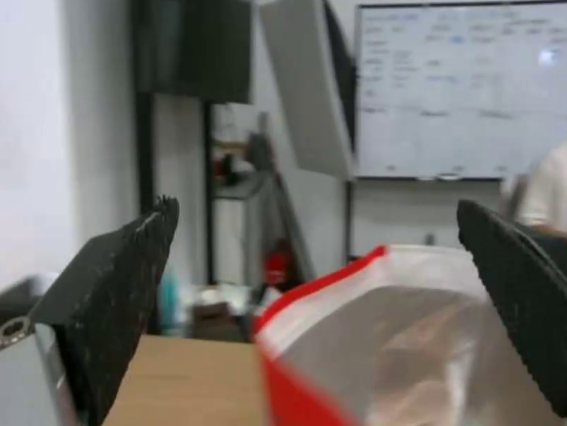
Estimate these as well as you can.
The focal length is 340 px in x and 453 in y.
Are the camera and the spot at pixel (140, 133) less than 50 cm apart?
No
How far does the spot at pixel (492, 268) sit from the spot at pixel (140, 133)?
86 cm
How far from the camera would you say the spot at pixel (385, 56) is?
253 cm
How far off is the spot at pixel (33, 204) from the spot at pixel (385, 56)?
237 cm
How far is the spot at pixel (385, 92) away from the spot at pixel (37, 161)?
233 cm
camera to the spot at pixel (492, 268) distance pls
11 cm
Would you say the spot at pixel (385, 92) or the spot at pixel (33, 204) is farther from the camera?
The spot at pixel (385, 92)
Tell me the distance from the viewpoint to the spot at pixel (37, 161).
75 cm
